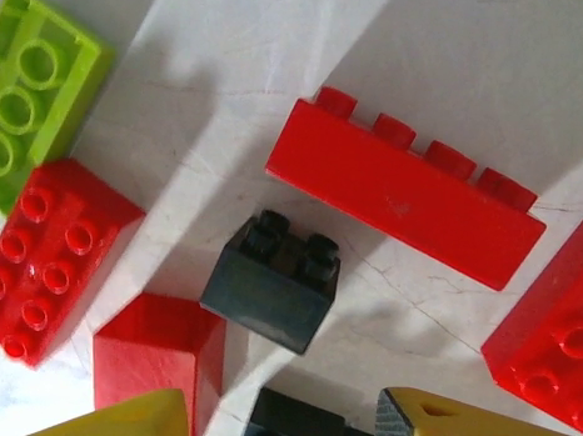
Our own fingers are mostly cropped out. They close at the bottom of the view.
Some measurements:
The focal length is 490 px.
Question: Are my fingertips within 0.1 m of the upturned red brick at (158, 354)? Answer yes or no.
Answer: Yes

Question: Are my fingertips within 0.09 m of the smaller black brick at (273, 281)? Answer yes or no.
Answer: Yes

